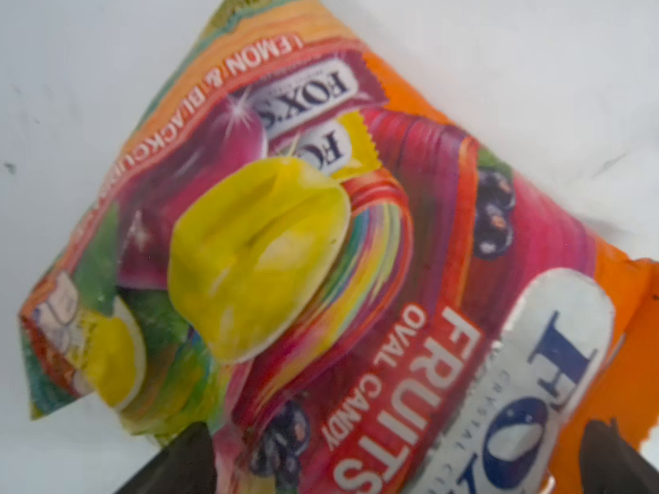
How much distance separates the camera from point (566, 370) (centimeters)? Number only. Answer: 8.6
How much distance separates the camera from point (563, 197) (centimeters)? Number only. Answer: 11.5
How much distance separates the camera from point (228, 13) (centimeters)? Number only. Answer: 10.1
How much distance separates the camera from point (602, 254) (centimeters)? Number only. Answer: 9.2
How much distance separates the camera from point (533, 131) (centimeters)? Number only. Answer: 11.4
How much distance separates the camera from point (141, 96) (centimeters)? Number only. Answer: 12.8
